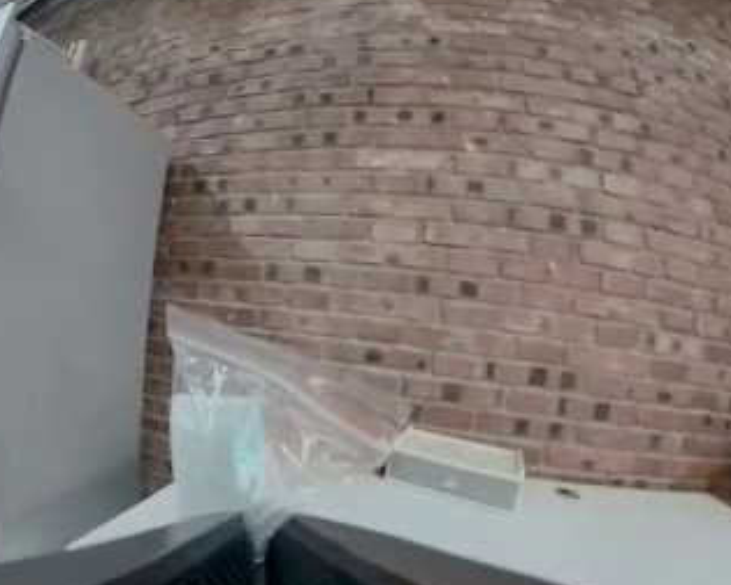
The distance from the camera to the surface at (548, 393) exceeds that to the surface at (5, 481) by 43.6 cm.
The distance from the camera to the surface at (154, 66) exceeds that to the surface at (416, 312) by 13.2 cm.
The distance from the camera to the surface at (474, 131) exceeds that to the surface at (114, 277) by 18.6 cm.
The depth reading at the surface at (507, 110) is 85.1 cm.
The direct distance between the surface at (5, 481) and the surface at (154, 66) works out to 127.6 cm.
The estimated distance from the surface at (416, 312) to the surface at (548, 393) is 36.1 cm.
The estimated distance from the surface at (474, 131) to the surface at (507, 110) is 10.7 cm.
